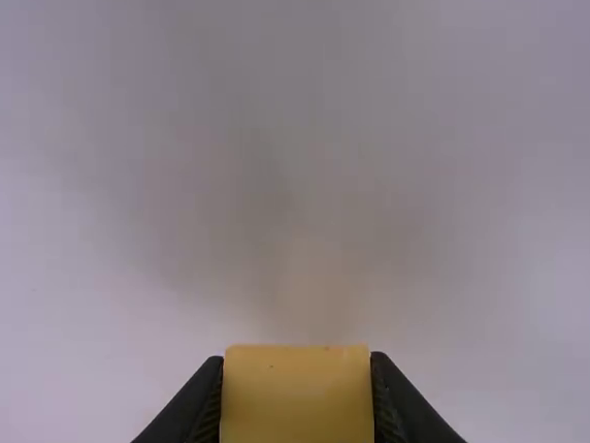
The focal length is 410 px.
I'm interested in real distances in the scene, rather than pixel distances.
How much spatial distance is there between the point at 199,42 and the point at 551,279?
0.112m

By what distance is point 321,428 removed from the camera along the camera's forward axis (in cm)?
7.9

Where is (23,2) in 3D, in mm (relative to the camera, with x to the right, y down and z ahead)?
(-62, -50, 92)

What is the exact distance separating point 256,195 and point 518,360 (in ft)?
0.331

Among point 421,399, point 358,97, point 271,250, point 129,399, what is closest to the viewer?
point 421,399

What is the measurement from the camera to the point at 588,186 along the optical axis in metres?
0.100

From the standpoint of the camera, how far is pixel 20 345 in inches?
6.01

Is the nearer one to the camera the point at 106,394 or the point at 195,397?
the point at 195,397

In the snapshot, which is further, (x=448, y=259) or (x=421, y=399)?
(x=448, y=259)

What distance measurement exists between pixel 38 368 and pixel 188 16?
0.148 meters

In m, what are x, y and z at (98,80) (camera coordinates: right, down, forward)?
(-0.048, -0.035, 0.099)

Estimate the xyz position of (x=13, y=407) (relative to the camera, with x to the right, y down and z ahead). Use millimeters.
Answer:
(-124, 82, 175)

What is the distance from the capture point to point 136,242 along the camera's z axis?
12.2cm

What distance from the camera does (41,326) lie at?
5.75 inches

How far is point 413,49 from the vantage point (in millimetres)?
88

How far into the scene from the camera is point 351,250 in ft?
0.380

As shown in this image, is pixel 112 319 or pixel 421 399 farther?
pixel 112 319

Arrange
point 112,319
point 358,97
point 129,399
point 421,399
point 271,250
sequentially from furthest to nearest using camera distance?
point 129,399 → point 112,319 → point 271,250 → point 358,97 → point 421,399

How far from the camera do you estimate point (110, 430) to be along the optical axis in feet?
0.578

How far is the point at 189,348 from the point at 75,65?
9.6cm

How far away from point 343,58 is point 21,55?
0.078m

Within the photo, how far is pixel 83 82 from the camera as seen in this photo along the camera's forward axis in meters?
0.099

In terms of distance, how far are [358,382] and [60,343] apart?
12.3 centimetres
